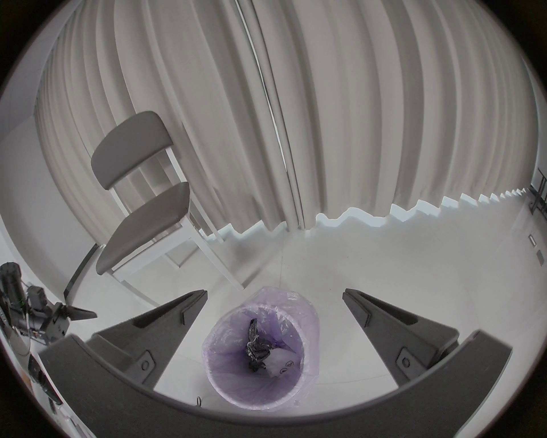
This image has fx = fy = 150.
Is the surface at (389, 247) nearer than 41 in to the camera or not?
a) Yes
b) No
a)
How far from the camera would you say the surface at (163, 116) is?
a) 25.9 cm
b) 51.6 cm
b)
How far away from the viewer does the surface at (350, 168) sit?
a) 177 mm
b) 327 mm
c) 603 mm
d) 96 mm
c)
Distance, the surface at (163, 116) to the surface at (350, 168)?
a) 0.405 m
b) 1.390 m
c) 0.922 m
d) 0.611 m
c)
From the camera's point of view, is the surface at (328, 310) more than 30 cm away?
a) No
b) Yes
b)
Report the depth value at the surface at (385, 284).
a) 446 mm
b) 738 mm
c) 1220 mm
a)
